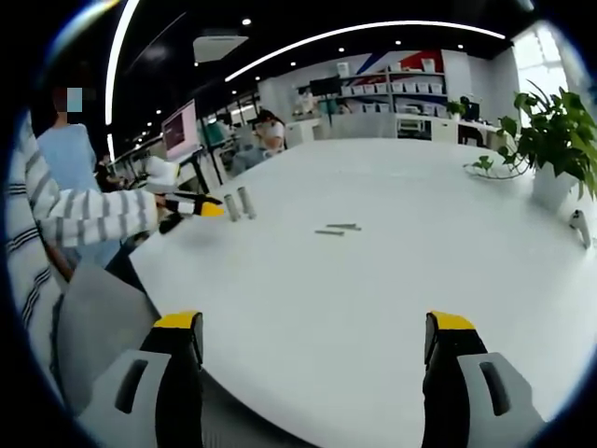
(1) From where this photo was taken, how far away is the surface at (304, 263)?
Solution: It's about 11.5 inches away.
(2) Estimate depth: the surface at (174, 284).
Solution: Its depth is about 11.7 inches.
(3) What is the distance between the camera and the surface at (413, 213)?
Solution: Maybe 13.4 inches.
